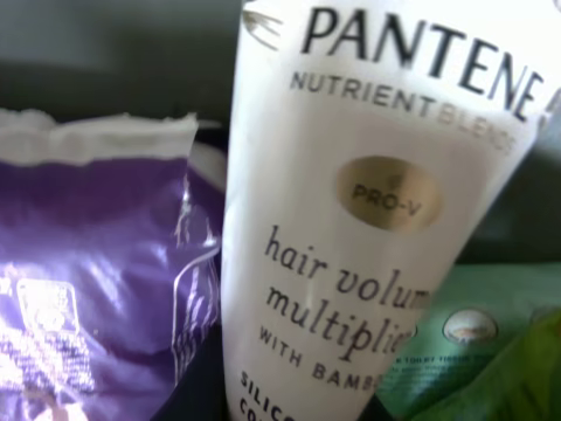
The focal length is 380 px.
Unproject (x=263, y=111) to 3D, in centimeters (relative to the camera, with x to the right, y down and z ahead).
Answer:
(-0.2, -1.4, 5.5)

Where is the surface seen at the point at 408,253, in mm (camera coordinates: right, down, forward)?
(18, 6, 54)

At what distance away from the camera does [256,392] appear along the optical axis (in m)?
0.061

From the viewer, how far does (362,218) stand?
0.052 m

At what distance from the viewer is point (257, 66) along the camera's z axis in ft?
0.180

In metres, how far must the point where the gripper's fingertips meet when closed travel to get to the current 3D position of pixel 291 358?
0.040

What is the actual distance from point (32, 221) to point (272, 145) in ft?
0.236

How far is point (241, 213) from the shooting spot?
0.060 metres

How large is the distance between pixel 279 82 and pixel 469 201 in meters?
0.031

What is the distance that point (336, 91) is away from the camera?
5.0 centimetres

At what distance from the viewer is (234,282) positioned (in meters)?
0.062

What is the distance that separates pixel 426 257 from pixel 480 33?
3.0 centimetres

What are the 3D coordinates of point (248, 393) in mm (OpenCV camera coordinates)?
(-5, 30, 62)

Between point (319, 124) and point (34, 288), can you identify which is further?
point (34, 288)

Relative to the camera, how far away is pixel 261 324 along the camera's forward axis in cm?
5.9

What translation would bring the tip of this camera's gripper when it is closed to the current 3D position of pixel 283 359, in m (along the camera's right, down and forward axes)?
(0.006, -0.011, -0.037)

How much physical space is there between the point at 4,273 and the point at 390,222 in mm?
96

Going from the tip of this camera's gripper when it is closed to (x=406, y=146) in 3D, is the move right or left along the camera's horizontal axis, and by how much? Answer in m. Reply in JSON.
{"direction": "right", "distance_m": 0.022}

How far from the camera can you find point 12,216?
3.58 inches

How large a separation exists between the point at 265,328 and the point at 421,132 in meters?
0.036

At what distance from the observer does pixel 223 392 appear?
6.2 centimetres

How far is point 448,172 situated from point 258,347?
3.8cm
